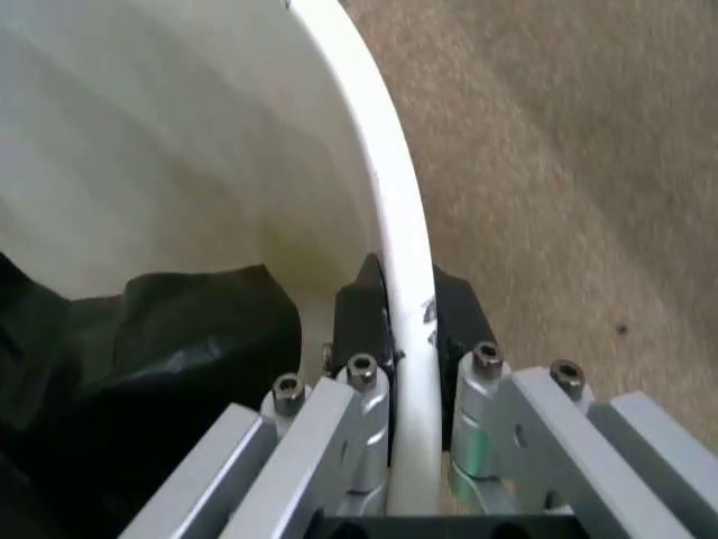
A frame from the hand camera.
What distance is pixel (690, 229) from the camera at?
283 mm
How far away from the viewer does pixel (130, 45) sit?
162 mm
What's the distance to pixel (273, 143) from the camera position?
163 mm
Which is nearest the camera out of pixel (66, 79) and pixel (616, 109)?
Pixel (66, 79)
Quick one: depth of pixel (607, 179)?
306 mm
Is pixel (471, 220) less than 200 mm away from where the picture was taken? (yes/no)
No
